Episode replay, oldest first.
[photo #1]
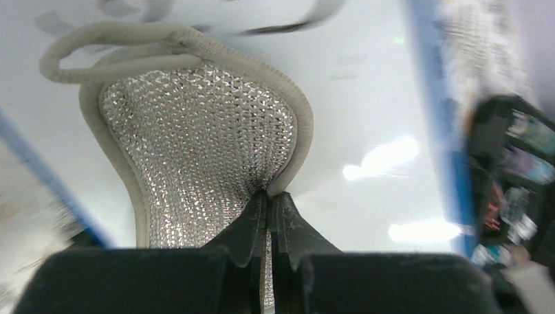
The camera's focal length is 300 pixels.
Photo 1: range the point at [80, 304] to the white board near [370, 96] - 0.33m
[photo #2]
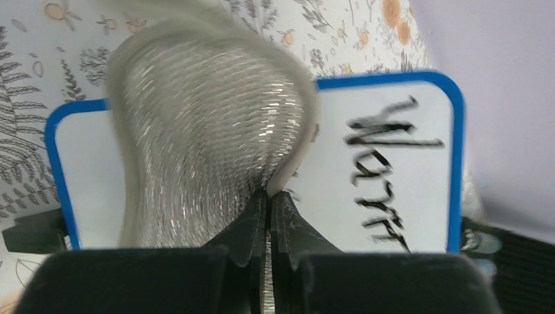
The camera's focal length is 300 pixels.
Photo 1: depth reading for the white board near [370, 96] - 0.33m
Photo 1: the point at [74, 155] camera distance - 0.19m
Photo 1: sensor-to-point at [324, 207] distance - 0.32m
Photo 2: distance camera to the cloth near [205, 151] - 0.13m
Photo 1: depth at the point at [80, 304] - 0.03m
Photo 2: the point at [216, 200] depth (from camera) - 0.14m
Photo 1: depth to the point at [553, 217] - 0.54m
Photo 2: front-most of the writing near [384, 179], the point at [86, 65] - The writing near [384, 179]
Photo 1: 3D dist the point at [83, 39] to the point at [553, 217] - 0.75m
